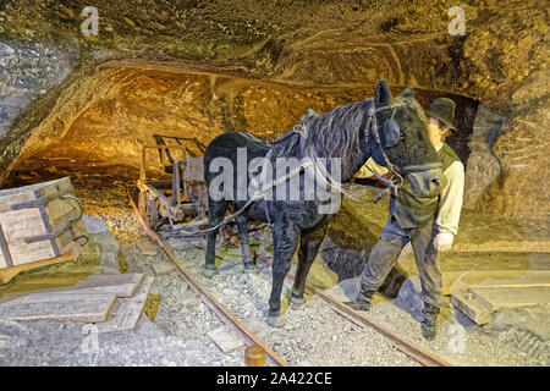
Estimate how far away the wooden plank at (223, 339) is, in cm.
319.1
